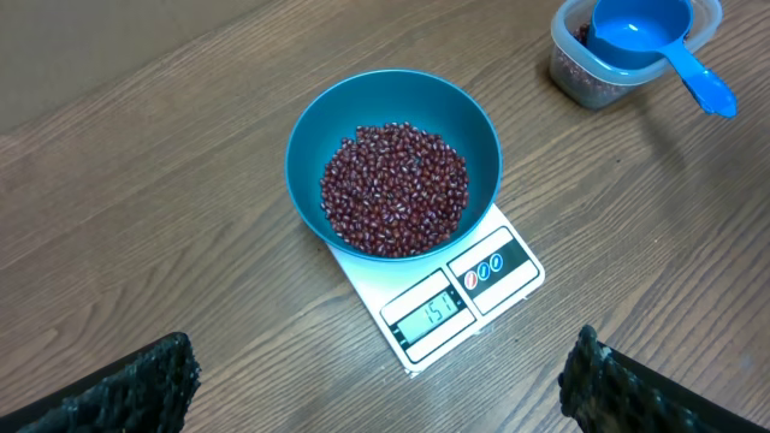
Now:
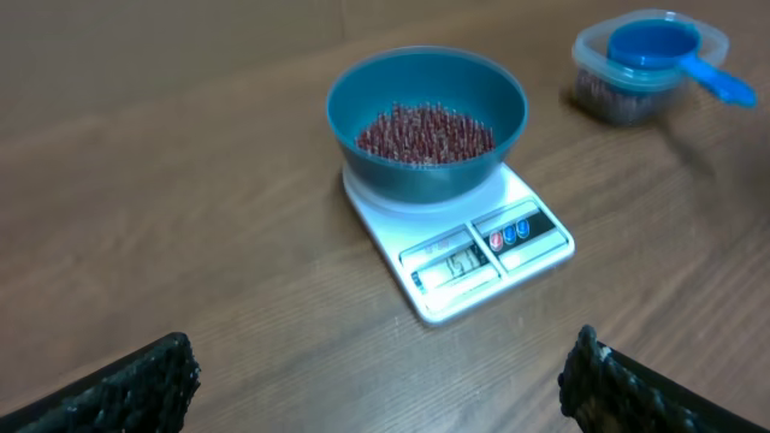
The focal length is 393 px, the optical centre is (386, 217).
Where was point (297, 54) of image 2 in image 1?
[236, 23]
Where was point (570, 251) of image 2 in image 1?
[541, 282]
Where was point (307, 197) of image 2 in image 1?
[279, 234]
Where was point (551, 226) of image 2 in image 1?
[525, 259]
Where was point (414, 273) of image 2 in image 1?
[395, 325]
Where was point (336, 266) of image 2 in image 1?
[320, 314]
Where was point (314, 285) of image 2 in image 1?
[302, 338]
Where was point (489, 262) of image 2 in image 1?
[465, 307]
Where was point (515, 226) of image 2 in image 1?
[489, 264]
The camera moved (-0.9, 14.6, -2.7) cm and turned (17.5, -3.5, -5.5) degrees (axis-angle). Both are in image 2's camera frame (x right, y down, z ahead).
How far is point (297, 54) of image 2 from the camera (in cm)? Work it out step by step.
Match in image 1: (236, 23)
Lens distortion: small
Without the rotation = (236, 23) rotated by (-17.5, 3.5, 5.5) degrees = (287, 148)
Shift in y = 148 - 54 = 94 px
Pixels from centre = 148 - 217 = -69 px
Depth = (focal length * move down - pixels from centre * move ahead) / shift = (393 * 14.6 - (-69) * (-2.7)) / 94 = (5737.8 - 186.3) / 94 = 5551.5 / 94 = 59.1 cm
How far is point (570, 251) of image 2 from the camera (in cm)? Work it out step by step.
Match in image 1: (541, 282)
Lens distortion: small
Without the rotation = (541, 282) rotated by (-17.5, 3.5, 5.5) degrees = (575, 439)
Shift in y = 439 - 251 = 188 px
Pixels from centre = 439 - 217 = 222 px
Depth = (focal length * move down - pixels from centre * move ahead) / shift = (393 * 14.6 - 222 * (-2.7)) / 188 = (5737.8 - (-599.4)) / 188 = 6337.2 / 188 = 33.7 cm
